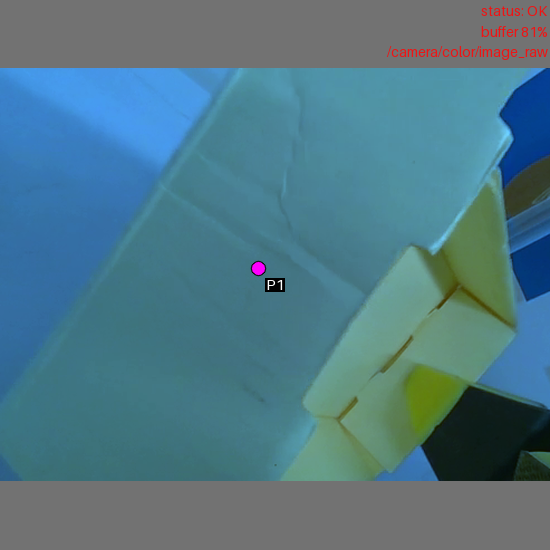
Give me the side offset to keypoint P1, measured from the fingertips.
0.013 metres left

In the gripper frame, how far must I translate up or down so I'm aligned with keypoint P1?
0.050 metres up

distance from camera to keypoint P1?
0.064 metres

